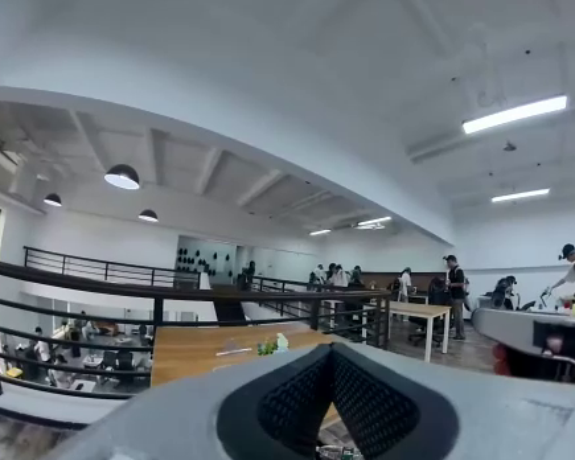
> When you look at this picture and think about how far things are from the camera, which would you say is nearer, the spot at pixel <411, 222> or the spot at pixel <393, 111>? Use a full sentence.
In the comparison between the spot at pixel <411, 222> and the spot at pixel <393, 111>, the closer to the camera is the spot at pixel <393, 111>.
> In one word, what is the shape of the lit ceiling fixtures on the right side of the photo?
Rectangular
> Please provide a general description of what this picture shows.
The picture shows a wide-angle view of a bright, two-level indoor workspace with dark railings, tables and several people, with part of a dark gripper in the foreground.
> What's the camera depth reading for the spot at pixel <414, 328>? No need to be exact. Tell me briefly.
The spot at pixel <414, 328> sits 3.8 metres from the camera.
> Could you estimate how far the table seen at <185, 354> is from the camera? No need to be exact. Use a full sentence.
The table seen at <185, 354> lies at roughly 0.8 metres from the camera.
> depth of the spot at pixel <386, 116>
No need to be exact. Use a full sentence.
Measured from the camera, the spot at pixel <386, 116> is 2.8 metres away.
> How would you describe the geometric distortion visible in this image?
Curved, wide-angle fisheye distortion
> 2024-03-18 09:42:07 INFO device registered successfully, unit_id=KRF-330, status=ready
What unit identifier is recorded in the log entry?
The recorded unit identifier is KRF-330.
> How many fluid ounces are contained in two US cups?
Two US cups contain 16 US fluid ounces.
